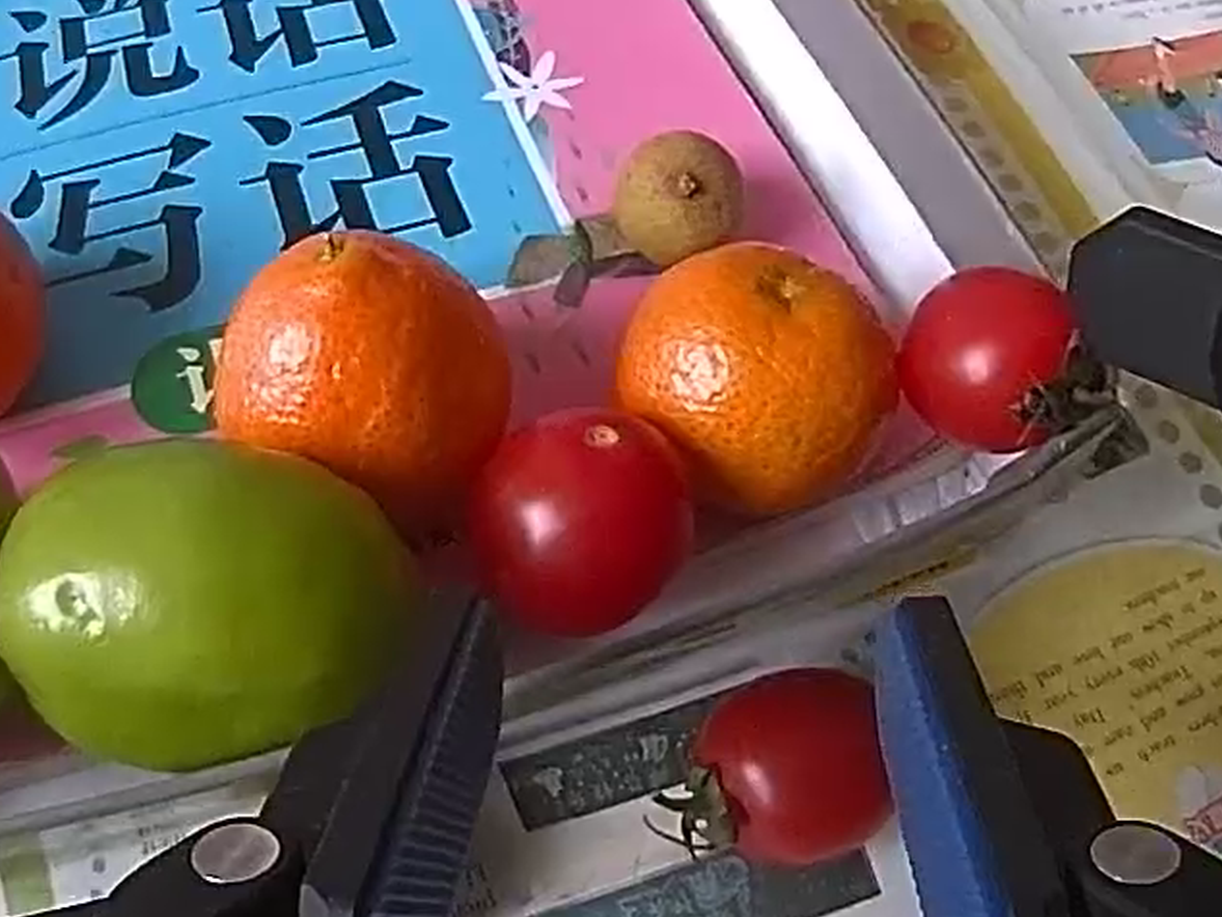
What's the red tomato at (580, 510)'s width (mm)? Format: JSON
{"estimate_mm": 29}
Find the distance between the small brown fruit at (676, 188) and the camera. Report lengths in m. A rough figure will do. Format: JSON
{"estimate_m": 0.20}
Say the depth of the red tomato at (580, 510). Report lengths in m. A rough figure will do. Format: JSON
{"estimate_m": 0.15}
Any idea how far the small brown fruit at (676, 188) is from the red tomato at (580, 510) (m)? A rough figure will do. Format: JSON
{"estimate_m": 0.07}
